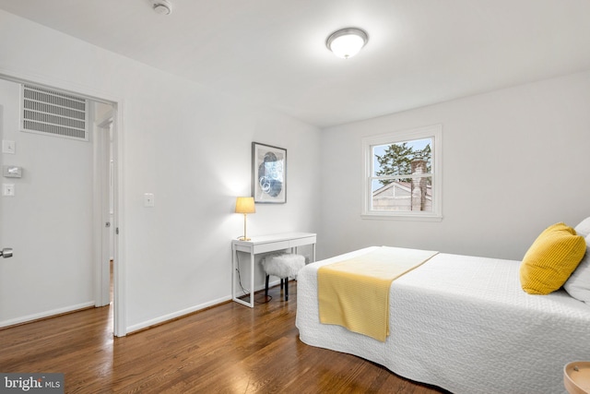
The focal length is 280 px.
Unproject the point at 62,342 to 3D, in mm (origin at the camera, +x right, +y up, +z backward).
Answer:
(-1890, -1183, -2285)

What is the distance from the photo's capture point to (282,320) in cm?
272

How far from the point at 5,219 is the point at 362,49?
11.7 ft

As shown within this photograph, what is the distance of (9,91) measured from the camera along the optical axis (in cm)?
264

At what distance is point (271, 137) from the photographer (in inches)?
151

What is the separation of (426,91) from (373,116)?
95cm

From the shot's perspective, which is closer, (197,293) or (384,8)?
(384,8)

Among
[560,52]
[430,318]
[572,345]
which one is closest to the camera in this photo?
[572,345]

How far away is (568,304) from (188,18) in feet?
9.47

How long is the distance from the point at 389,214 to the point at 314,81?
2.10 meters

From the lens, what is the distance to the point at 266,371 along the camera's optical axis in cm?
190

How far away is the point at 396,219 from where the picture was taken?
3.90 metres

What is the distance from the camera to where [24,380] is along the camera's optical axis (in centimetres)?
174

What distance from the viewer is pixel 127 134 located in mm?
2471

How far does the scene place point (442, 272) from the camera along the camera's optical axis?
2191 mm

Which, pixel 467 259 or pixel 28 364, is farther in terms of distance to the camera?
pixel 467 259

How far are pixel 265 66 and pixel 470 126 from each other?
96.9 inches

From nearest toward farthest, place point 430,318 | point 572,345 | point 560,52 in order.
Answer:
point 572,345 < point 430,318 < point 560,52

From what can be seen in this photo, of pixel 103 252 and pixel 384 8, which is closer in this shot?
pixel 384 8

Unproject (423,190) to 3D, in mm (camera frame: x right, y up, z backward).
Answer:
(1720, 86, -3764)

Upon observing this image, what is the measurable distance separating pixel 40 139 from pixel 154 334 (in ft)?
7.38

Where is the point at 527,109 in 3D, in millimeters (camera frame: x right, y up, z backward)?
(2463, 927, -2979)

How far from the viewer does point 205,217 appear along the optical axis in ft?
9.98
